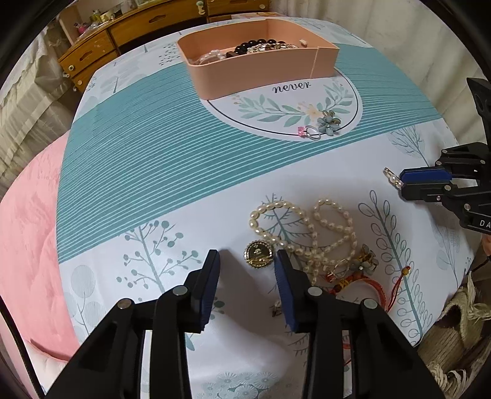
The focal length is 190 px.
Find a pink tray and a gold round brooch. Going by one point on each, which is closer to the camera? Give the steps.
Pink tray: at (261, 74), depth ≈ 16.4 cm
Gold round brooch: at (258, 255), depth ≈ 12.9 cm
Compare the depths: 12.9 < 16.4
Closer: gold round brooch
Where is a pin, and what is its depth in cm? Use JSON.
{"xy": [391, 176], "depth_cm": 14.0}
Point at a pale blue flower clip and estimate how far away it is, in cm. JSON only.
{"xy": [328, 123], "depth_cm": 15.0}
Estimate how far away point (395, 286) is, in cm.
11.4
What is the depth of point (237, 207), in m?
0.14
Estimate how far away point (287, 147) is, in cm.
15.5
